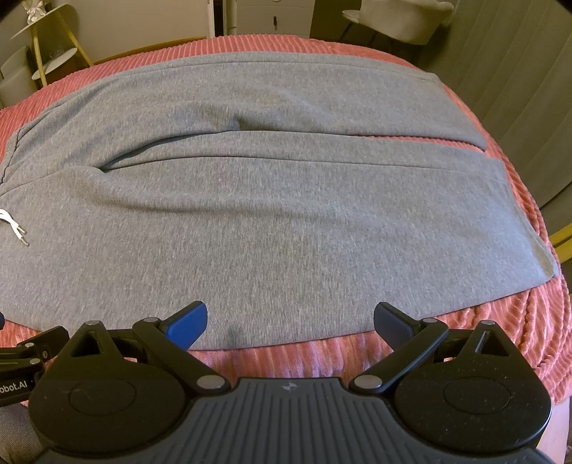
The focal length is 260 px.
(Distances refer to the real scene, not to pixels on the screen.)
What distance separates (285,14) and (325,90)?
1.103 m

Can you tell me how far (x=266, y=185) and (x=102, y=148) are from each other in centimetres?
23.1

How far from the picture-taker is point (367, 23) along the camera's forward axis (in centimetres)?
94.8

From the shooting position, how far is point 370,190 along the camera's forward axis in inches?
11.87

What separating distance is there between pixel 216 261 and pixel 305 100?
0.893ft

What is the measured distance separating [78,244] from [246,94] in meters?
0.313

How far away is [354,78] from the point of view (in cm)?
40.9

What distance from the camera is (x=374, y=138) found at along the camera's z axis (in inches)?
13.11

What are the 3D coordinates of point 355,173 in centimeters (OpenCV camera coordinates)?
(8.0, -8.3, 30.8)

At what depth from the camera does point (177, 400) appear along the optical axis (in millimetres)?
48

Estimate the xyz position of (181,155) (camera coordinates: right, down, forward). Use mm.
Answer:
(-129, -103, 288)

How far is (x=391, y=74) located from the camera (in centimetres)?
43.6

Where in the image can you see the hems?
[518,221]

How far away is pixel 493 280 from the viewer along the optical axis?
25.7 cm

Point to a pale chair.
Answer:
[397,18]

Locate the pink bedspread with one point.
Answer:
[527,330]

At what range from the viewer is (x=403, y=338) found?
9.7 centimetres

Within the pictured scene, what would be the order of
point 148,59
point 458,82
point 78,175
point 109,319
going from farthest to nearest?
point 458,82 > point 148,59 > point 78,175 > point 109,319

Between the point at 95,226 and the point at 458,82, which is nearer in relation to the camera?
the point at 95,226

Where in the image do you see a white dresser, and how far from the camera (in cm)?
(271, 15), 98.6 cm

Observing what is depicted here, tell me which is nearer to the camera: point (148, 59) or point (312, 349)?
point (312, 349)
